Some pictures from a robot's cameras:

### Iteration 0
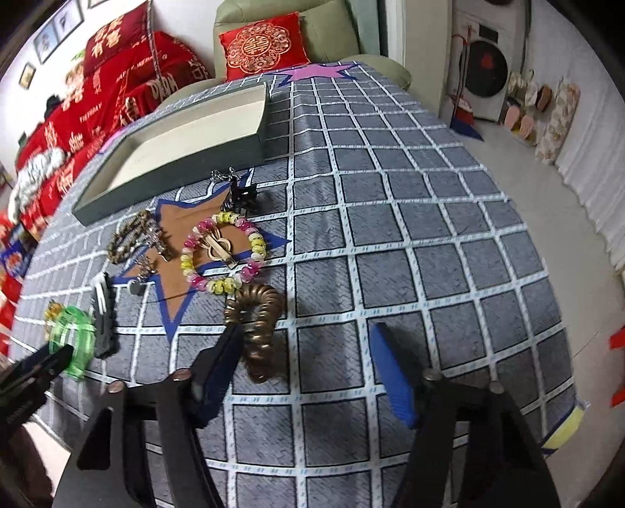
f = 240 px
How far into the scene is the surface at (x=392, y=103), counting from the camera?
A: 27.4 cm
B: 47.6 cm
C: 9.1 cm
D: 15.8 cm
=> A
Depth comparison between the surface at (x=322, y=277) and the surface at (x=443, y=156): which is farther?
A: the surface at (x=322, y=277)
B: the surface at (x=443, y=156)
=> B
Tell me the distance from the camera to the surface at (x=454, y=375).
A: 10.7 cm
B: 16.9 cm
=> A
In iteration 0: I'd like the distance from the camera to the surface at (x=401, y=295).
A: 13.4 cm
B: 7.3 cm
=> A

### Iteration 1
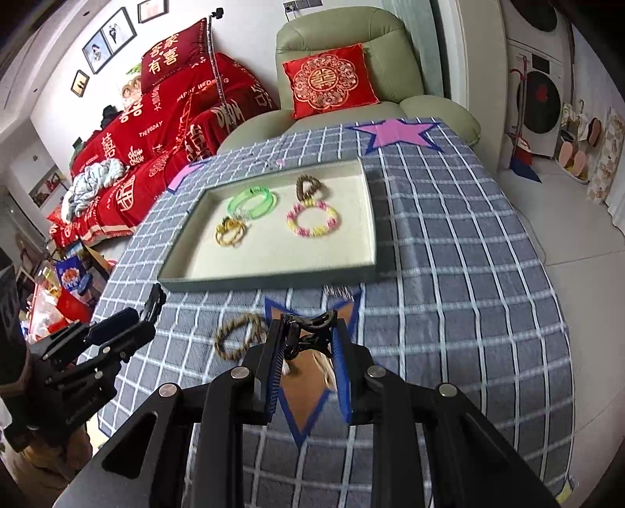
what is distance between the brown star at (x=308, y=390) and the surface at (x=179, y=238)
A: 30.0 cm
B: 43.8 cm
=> A
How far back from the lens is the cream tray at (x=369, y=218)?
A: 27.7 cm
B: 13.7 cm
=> A
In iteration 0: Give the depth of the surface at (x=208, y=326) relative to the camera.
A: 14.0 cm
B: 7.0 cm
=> A

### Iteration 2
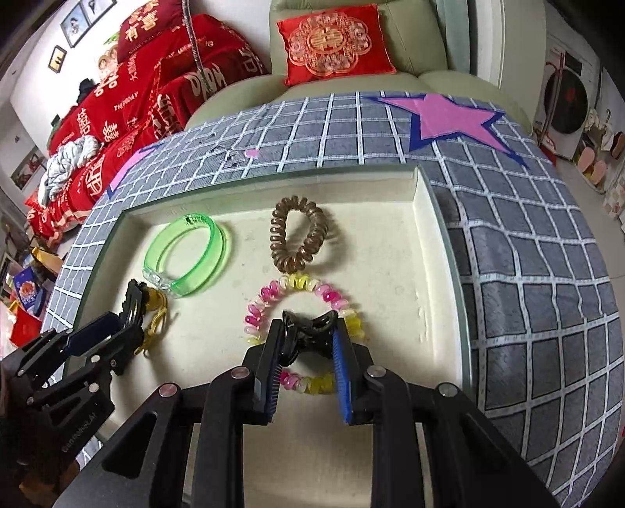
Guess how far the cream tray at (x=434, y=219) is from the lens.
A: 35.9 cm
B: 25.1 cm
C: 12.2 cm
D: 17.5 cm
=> C
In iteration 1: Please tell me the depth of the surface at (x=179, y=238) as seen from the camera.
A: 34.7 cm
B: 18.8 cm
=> A
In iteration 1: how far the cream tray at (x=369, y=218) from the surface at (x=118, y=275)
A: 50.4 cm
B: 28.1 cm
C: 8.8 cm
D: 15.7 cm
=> A
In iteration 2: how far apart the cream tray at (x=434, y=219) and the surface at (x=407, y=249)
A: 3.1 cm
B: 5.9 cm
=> A
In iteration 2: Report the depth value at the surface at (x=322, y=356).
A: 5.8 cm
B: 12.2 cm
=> B
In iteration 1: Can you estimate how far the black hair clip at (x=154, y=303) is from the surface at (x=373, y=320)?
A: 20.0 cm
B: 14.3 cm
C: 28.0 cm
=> A
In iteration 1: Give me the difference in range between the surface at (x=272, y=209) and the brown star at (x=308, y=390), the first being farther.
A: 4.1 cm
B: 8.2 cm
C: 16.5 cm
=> C
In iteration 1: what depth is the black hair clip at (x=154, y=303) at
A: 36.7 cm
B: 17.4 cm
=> B
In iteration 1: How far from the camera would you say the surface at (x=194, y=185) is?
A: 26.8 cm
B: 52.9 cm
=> B
